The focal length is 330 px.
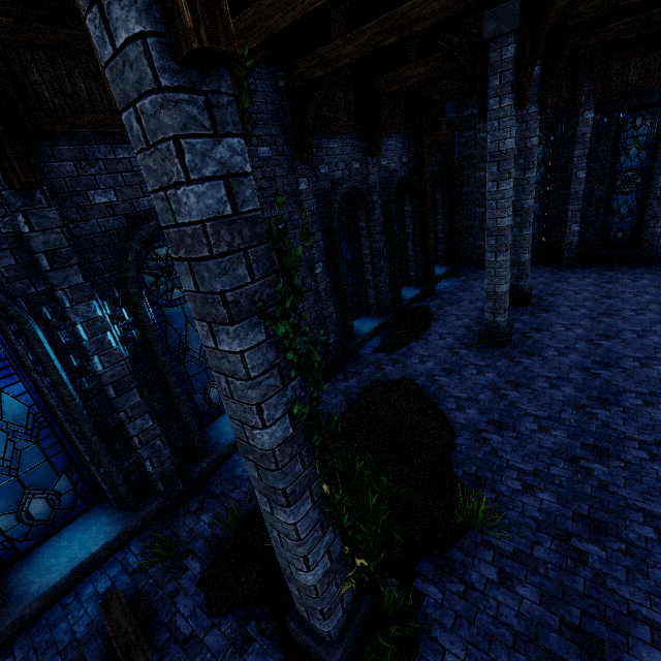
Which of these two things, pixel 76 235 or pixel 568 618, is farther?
pixel 76 235

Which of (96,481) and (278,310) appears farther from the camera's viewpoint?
(96,481)

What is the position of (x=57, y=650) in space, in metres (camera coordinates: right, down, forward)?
(-3.46, 4.05, 4.18)

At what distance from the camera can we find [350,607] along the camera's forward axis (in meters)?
3.55

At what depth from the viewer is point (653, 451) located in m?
5.30

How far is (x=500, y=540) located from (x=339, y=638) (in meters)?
2.47

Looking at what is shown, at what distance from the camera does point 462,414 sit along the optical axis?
6828mm

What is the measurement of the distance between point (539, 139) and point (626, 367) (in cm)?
1041

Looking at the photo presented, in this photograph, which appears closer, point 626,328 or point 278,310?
point 278,310

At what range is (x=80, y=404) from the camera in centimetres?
445

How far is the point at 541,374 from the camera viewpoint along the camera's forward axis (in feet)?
24.9

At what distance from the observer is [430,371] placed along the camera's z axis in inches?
334

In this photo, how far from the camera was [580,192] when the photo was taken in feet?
41.7

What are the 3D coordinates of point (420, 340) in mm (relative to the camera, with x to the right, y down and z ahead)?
(2766, 300, 10117)

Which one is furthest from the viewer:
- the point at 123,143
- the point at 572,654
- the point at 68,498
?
the point at 68,498

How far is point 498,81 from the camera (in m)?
6.79

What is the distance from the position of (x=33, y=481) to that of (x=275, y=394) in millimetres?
4798

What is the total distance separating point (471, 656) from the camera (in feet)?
11.4

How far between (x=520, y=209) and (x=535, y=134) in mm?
1951

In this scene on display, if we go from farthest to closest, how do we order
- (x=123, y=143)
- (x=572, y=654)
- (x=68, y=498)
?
(x=68, y=498) → (x=123, y=143) → (x=572, y=654)

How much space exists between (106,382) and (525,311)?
11.3 m

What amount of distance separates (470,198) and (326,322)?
10.8 metres

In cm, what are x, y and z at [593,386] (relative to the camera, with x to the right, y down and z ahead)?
(550, 118, 692)
